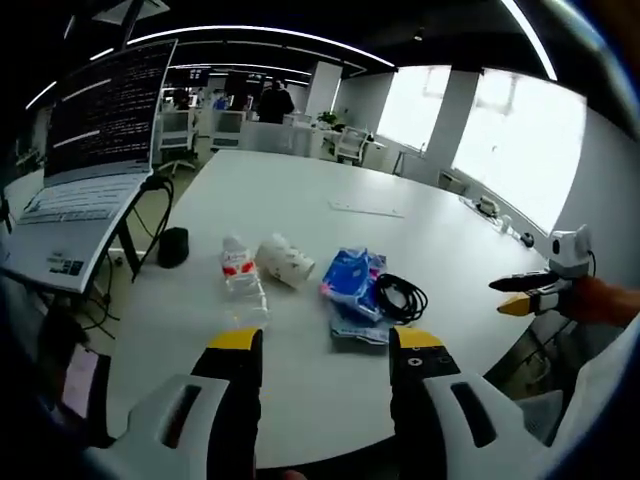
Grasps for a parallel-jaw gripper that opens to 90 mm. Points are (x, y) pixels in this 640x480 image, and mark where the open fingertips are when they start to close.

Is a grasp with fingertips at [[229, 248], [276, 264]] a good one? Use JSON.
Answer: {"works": false, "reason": "finger_hits_object"}

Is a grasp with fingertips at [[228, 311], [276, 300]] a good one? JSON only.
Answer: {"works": false, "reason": "off_balance"}

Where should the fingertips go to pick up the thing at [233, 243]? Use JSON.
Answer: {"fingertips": [[216, 279], [258, 268]]}

